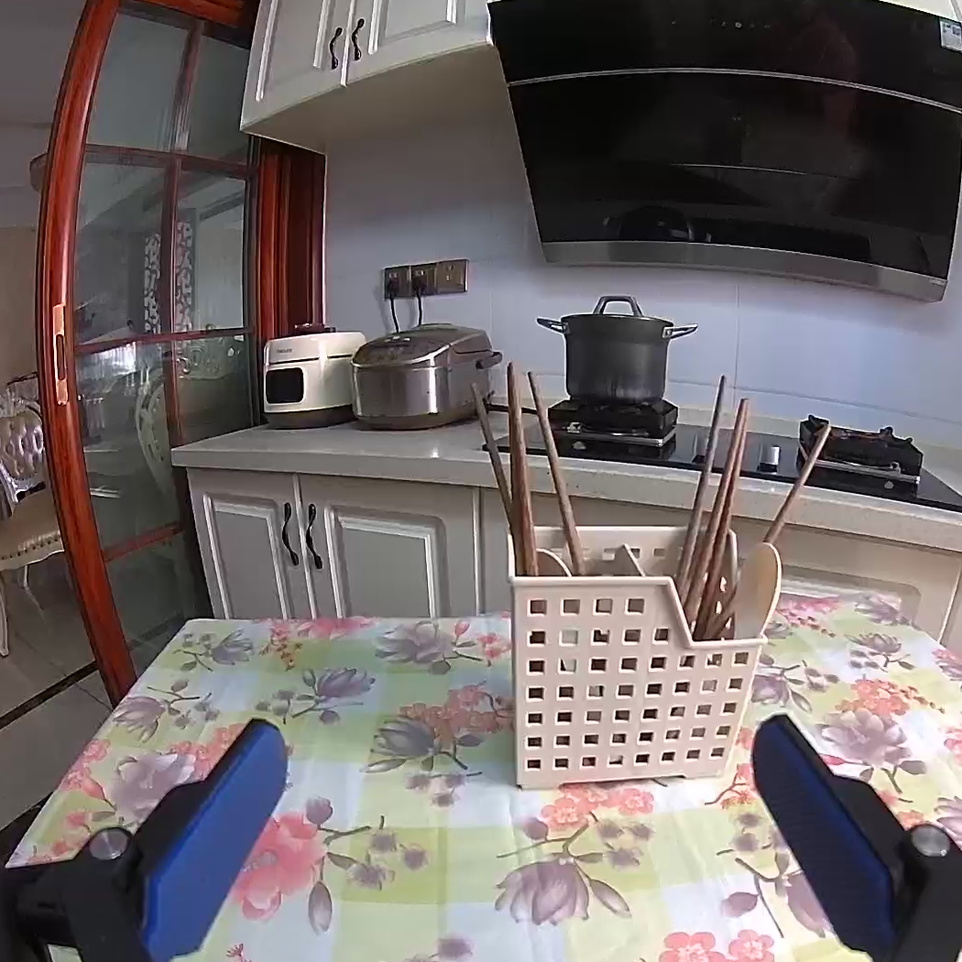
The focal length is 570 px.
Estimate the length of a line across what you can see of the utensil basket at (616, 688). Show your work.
Real size ≈ 16.0 cm
Opposite edges: (633, 527), (642, 776)
Apparent size = √((642 − 633)² + (776 − 527)²) = 249 px
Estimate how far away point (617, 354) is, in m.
0.920
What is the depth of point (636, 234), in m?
1.032
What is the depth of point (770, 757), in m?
0.103
